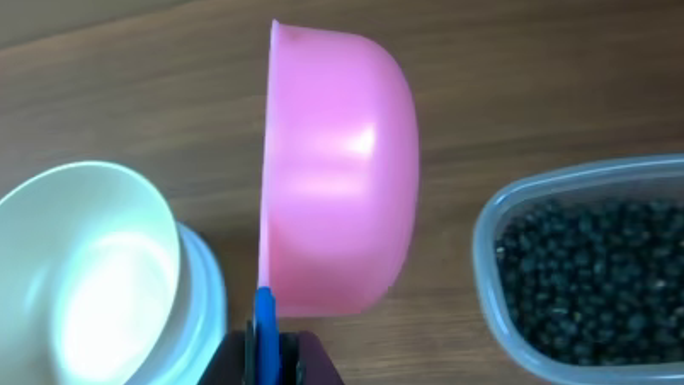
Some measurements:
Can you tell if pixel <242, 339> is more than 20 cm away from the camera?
No.

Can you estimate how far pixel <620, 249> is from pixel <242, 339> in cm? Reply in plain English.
Somewhere around 29.7 cm.

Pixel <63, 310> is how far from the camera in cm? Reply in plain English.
Roughly 38.8 cm from the viewpoint.

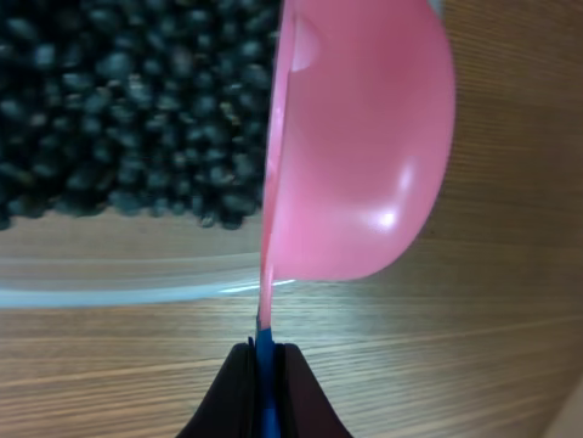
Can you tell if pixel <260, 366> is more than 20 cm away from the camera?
No.

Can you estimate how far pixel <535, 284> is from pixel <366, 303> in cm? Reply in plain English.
Somewhere around 16.1 cm.

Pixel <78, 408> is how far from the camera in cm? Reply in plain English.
Roughly 21.1 cm from the viewpoint.

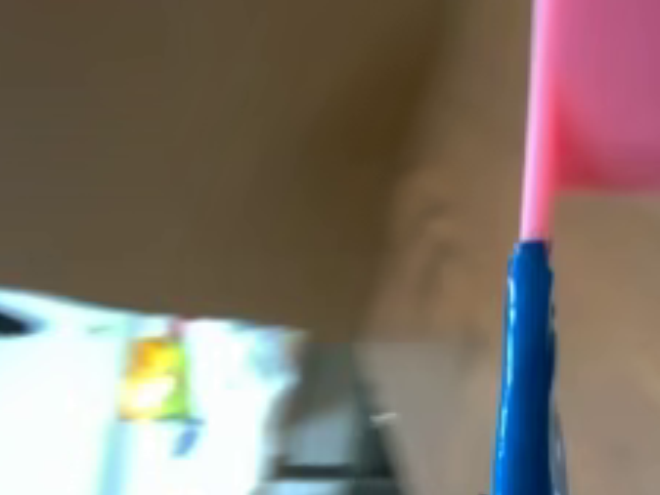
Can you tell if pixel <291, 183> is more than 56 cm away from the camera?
Yes.

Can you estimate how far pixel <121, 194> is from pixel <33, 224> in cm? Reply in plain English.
Somewhere around 8.2 cm.

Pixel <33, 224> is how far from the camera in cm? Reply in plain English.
Roughly 94.2 cm from the viewpoint.

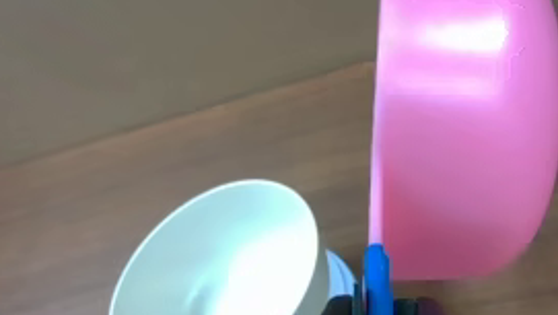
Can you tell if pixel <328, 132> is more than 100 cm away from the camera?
No.

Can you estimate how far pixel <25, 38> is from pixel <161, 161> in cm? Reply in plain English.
Somewhere around 20.7 cm.

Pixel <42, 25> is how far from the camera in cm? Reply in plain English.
Roughly 78.6 cm from the viewpoint.

